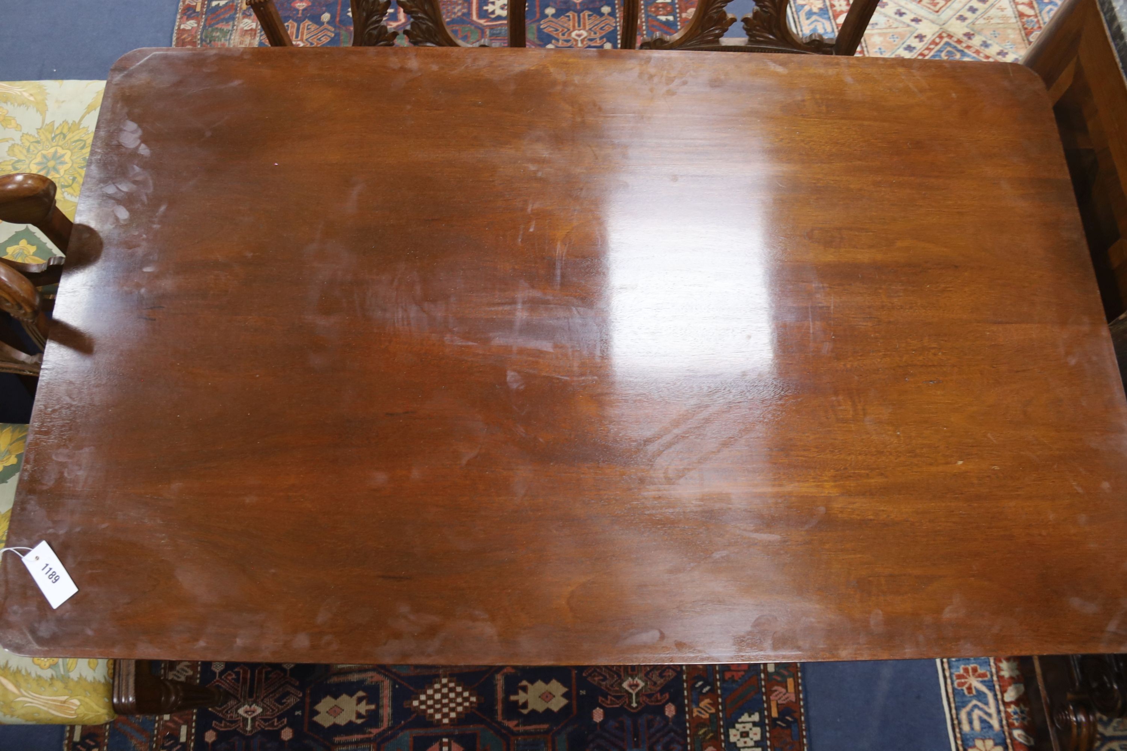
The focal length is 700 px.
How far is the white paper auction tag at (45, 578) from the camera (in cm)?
92.9
